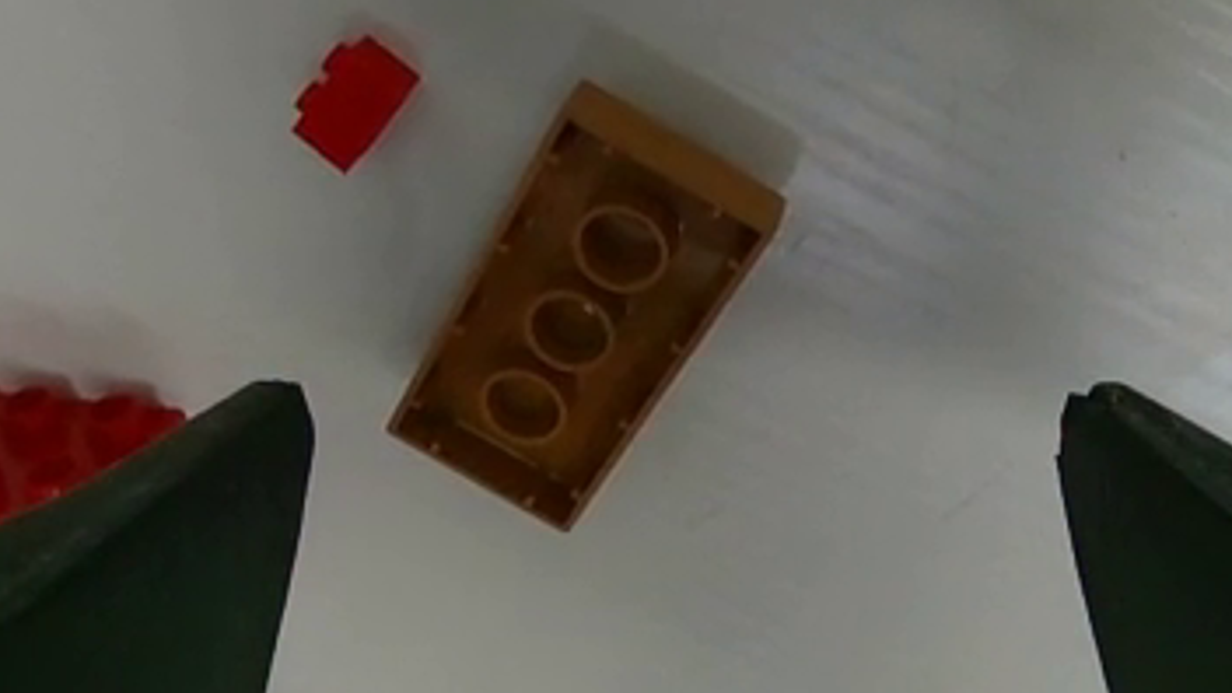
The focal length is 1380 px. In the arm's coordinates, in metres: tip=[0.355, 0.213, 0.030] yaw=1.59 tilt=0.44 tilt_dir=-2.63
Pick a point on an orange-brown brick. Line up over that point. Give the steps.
Orange-brown brick: at (586, 299)
Where the gripper would land: (744, 249)
Offset right in the picture ≈ -0.022 m
Offset up in the picture ≈ -0.010 m
Picture right, in the arm's axes = (cos(yaw), sin(yaw)) = (cos(1.59), sin(1.59)) = (-0.019, 1.000)
Picture up, in the arm's axes = (-sin(yaw), cos(yaw)) = (-1.000, -0.019)
Move = offset right × picture right + offset up × picture up = -0.022 × (-0.019, 1.000) + (-0.010) × (-1.000, -0.019) = (0.010, -0.022) m
New position = tip + move = (0.355, 0.213) + (0.010, -0.022) = (0.365, 0.191) m
Distance to move = √(0.010² + (-0.022)²) = 0.024 m
Already lined up (within 0.02 m)? 0.024 ≥ 0.02, so no
